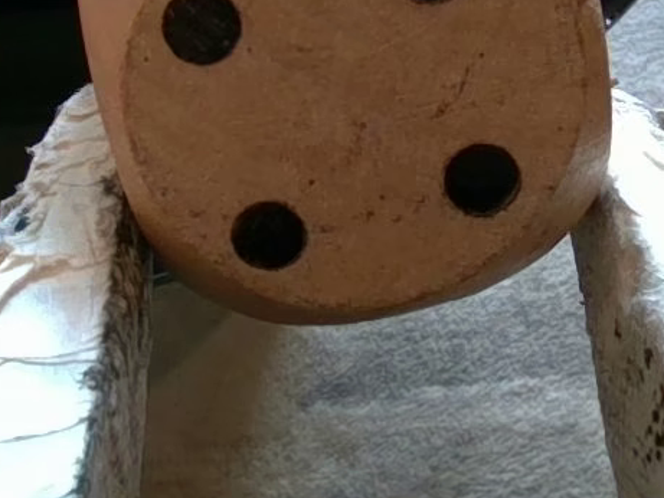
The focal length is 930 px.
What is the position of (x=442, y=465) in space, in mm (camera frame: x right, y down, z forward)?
(83, 165, 735)

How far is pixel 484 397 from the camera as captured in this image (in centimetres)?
75.5

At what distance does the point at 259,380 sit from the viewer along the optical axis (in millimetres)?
749

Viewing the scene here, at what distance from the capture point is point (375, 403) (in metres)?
0.748

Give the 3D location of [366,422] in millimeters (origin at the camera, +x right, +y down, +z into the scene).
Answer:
(25, 134, 743)

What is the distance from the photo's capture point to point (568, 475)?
0.737 m

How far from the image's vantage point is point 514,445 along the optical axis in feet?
2.439

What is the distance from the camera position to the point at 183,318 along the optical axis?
2.518ft

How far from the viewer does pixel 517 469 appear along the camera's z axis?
0.736 meters

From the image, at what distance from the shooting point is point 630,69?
87.6cm

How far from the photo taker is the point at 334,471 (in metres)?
0.728
